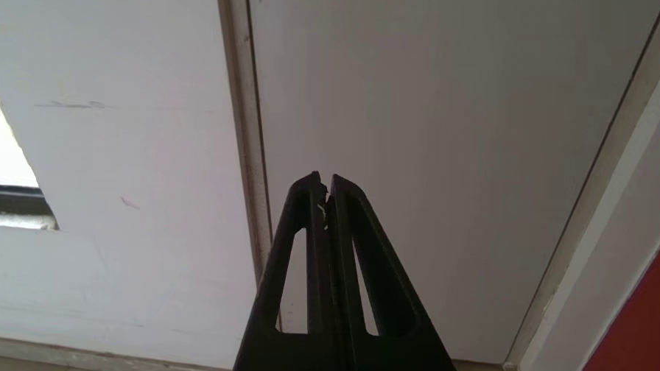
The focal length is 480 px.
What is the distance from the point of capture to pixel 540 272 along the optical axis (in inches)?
35.10

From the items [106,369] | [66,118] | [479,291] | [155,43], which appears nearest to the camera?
[155,43]

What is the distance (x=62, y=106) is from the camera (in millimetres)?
734

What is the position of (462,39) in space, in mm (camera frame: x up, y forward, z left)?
(189, 657, -169)

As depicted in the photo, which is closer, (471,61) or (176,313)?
(471,61)

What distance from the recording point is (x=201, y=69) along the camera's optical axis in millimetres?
681

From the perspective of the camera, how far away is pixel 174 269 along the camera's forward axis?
3.099 ft

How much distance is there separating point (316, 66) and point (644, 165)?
46.6 centimetres

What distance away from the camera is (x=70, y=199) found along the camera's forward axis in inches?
33.62

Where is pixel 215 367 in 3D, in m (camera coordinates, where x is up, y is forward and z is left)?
(-0.455, 1.162, 0.287)

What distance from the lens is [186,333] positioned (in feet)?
3.552

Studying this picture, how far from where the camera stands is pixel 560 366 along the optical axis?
98.5 cm

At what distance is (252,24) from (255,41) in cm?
2.4

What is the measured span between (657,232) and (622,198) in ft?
0.290

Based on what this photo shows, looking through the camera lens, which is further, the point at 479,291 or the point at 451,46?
the point at 479,291

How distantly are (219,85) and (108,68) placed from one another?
168mm

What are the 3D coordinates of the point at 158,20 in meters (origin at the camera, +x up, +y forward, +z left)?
(0.223, 0.643, 0.232)

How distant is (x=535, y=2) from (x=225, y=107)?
42.7cm

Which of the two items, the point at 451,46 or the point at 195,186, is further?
the point at 195,186

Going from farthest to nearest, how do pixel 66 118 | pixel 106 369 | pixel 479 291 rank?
pixel 106 369, pixel 479 291, pixel 66 118

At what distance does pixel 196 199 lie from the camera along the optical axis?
828 millimetres

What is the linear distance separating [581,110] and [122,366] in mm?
1154

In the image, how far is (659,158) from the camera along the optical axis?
688 mm
